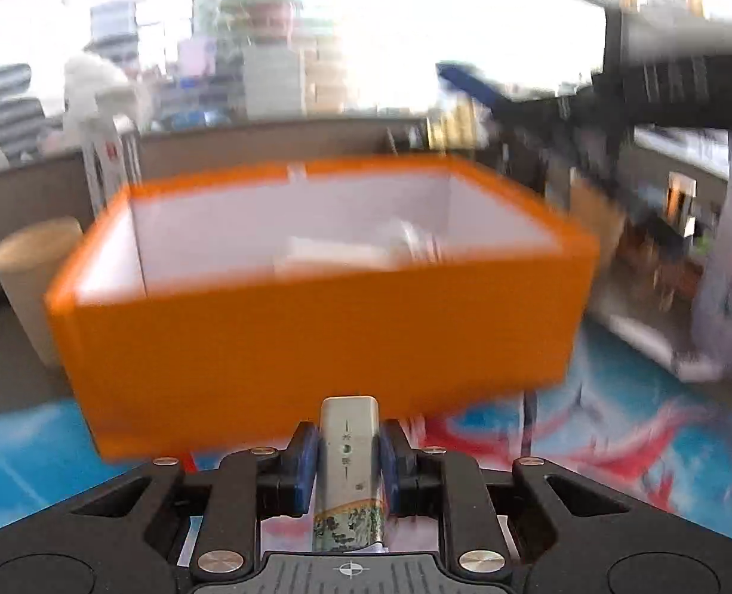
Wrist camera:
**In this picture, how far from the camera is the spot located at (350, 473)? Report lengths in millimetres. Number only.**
114

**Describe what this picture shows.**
A gripper holds a slim, pale object with a printed end in front of an open orange box with a white interior, on a colourful surface in a blurry room.

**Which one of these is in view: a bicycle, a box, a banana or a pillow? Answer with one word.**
Box

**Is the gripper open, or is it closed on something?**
The gripper is closed on a slim, pale object.

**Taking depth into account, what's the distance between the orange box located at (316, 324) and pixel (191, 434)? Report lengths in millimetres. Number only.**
89

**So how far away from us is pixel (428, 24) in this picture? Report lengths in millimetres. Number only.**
457

